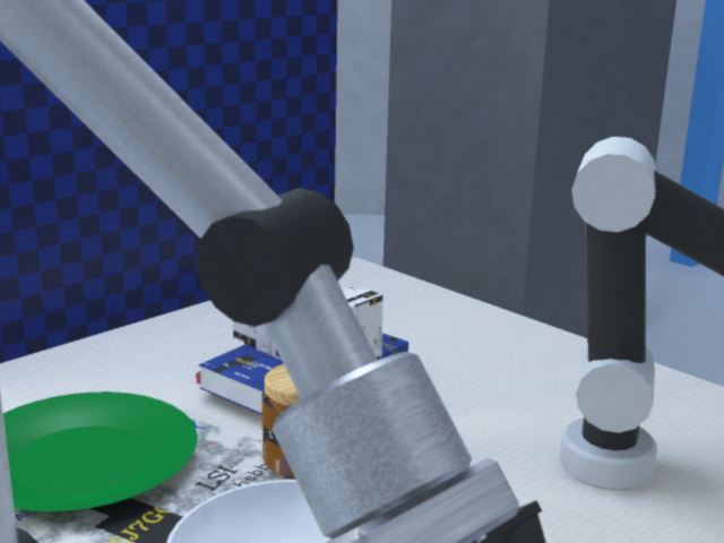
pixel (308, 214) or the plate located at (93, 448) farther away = plate located at (93, 448)
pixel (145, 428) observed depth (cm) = 103.1
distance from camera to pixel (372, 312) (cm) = 108.0
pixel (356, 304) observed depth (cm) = 105.7
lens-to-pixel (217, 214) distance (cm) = 43.7
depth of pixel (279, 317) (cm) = 43.7
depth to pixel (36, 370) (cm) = 117.8
